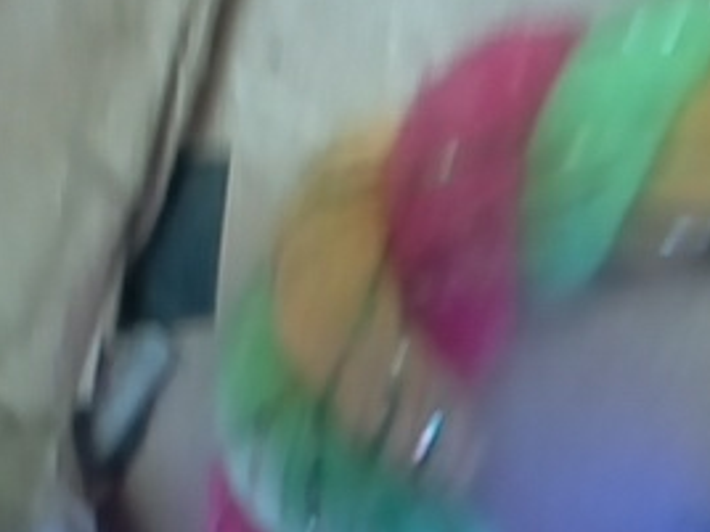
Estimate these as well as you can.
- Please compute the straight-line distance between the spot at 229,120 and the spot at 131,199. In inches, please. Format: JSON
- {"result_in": 0.4}
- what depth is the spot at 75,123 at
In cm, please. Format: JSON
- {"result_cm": 6.7}
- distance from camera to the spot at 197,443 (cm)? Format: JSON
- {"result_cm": 6.7}
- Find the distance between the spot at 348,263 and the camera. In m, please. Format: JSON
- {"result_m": 0.061}
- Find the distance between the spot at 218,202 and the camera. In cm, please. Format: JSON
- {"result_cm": 6.7}
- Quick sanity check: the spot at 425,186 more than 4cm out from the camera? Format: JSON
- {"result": true}
